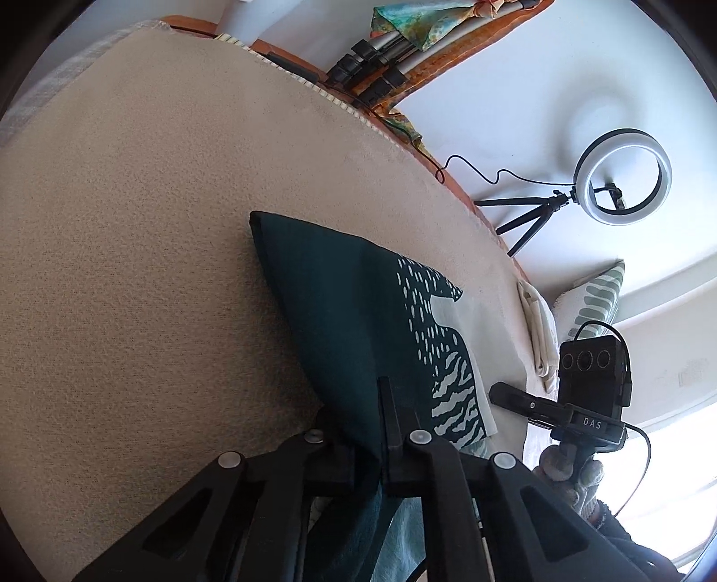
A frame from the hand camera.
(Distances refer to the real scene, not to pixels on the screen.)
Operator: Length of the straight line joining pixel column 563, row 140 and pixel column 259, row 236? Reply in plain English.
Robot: 54.6 cm
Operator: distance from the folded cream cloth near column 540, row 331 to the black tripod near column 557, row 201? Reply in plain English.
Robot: Somewhere around 27.0 cm.
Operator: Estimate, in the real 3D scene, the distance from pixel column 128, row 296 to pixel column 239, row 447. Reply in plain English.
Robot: Approximately 6.9 cm.
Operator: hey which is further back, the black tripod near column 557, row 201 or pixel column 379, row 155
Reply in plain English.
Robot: The black tripod near column 557, row 201 is the more distant one.
